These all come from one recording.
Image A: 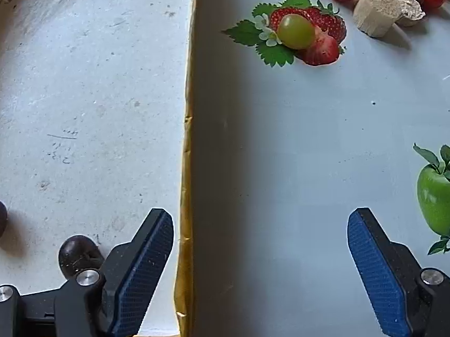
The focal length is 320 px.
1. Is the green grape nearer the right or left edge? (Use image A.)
Right
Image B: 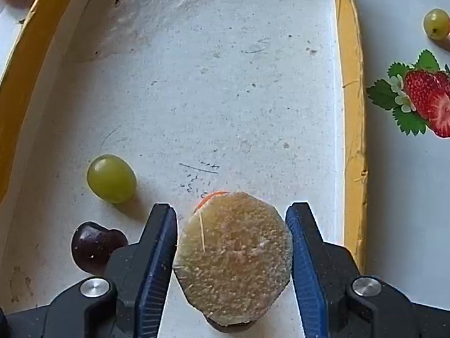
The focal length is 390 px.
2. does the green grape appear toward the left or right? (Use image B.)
Left
